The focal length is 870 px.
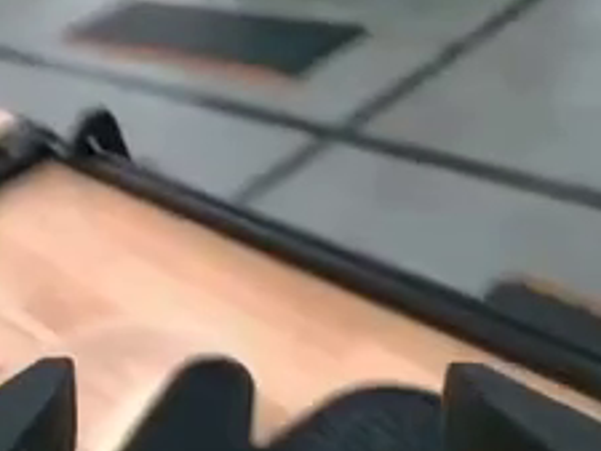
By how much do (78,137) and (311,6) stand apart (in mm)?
2825

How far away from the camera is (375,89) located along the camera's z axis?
110.34 inches

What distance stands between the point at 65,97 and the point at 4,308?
8.817ft

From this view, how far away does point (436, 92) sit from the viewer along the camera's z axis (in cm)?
271.7

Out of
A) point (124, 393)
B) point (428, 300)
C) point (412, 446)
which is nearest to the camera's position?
point (412, 446)

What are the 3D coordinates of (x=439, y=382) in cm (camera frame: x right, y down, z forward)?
(7.6, 8.8, 49.9)

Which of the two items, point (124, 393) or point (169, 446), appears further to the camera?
point (124, 393)

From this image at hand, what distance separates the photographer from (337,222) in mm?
2217

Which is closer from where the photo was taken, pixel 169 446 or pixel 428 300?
pixel 169 446

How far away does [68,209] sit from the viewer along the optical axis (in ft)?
2.459

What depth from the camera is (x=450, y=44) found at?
299.2 cm

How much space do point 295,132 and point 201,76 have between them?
0.633 meters

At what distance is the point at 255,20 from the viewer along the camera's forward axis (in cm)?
348.1

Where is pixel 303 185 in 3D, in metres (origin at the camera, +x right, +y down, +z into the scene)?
(-0.003, -0.110, 2.396)

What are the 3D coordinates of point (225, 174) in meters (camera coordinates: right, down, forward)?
(-0.225, -0.147, 2.507)

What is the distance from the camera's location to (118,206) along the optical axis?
73.6 cm

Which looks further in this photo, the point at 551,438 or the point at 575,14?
the point at 575,14

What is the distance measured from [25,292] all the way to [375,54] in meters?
2.488

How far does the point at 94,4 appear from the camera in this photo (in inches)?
159.59

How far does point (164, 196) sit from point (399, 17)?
8.747 ft

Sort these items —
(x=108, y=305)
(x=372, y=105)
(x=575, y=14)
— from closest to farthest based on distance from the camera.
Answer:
(x=108, y=305), (x=372, y=105), (x=575, y=14)

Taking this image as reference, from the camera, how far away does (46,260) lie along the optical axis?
688 millimetres

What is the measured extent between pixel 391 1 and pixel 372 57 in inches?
20.07
